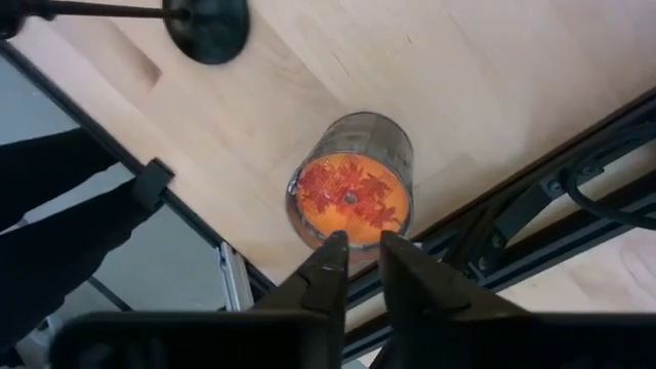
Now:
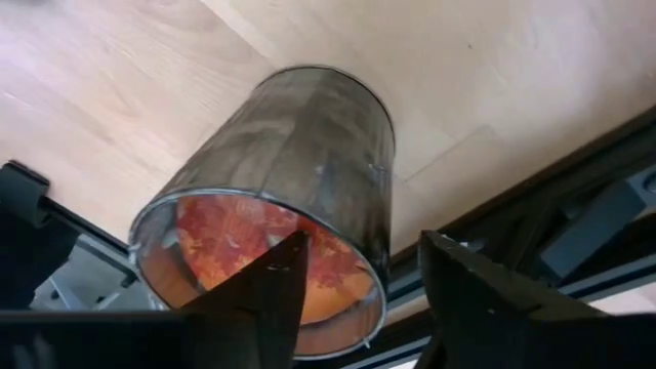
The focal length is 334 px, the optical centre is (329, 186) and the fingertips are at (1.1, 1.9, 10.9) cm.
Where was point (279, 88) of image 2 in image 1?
[356, 121]
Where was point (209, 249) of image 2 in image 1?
[312, 197]
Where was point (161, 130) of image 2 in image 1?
[266, 144]
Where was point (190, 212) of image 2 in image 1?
[307, 175]
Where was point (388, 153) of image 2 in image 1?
[411, 160]
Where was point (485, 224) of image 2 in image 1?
[464, 217]
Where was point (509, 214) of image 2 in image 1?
[479, 208]
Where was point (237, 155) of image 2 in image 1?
[349, 141]
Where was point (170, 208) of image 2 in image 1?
[297, 172]
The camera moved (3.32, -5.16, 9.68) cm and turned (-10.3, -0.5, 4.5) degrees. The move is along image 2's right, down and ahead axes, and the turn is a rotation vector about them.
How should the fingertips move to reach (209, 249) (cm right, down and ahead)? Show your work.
Match in image 1: (312, 197)
Lens distortion: small
Without the rotation = (312, 197) rotated by (10.3, 0.5, -4.5) degrees = (313, 138)
Shift in y = 138 - 249 = -111 px
Pixels from centre = 138 - 186 = -48 px
Depth = (focal length · move down - pixels from centre · move ahead) / shift = (334 · (-5.16) - (-48) · 9.68) / (-111) = (-1723.44 - (-464.64)) / (-111) = -1258.8 / (-111) = 11.3 cm
Right of the camera = (x - centre x) · depth / focal length = (209 - 329) · 11.3 / 334 = -4.1 cm
Down from the camera = (y - centre y) · depth / focal length = (249 - 186) · 11.3 / 334 = 2.1 cm
From the fingertips = (right, down, depth) - fingertips = (-4.1, 2.1, 11.3) - (1.1, 1.9, 10.9) = (-5.2, 0.2, 0.4) cm
Is that point where the fingertips would close? no
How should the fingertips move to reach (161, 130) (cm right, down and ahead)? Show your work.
Match in image 1: (266, 144)
Lens distortion: small
Without the rotation = (266, 144) rotated by (10.3, 0.5, -4.5) degrees = (261, 86)
Shift in x = 261 - 161 = 100 px
Pixels from centre = 261 - 329 = -68 px
Depth = (focal length · move right - pixels from centre · move ahead) / shift = (334 · 3.32 - (-68) · 9.68) / 100 = (1108.88 - (-658.24)) / 100 = 1767.12 / 100 = 17.7 cm
Right of the camera = (x - centre x) · depth / focal length = (161 - 329) · 17.7 / 334 = -8.9 cm
Down from the camera = (y - centre y) · depth / focal length = (130 - 186) · 17.7 / 334 = -3.0 cm
From the fingertips = (right, down, depth) - fingertips = (-8.9, -3.0, 17.7) - (1.1, 1.9, 10.9) = (-10.0, -4.9, 6.8) cm
Is that point where the fingertips would close? no
